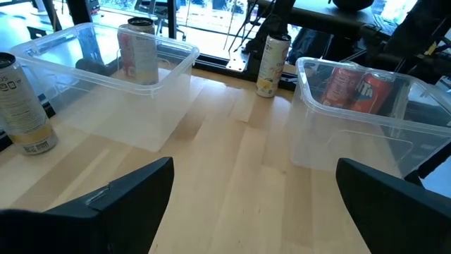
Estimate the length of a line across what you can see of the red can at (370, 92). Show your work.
True size: about 6.7 cm
Edge pixels: (358, 86), (384, 100)
Size in pixels = sqrt((384 - 358)^2 + (100 - 86)^2) = 30 px
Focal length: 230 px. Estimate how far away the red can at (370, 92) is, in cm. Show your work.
Distance from the camera = focal length * true size / size in pixels = 230 * 6.7 / 30 = 51.4 cm
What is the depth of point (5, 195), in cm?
32.5
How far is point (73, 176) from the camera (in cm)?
36.1
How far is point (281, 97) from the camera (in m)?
0.616
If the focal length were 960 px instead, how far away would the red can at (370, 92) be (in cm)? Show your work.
Distance from the camera = focal length * true size / size in pixels = 960 * 6.7 / 30 = 214.4 cm
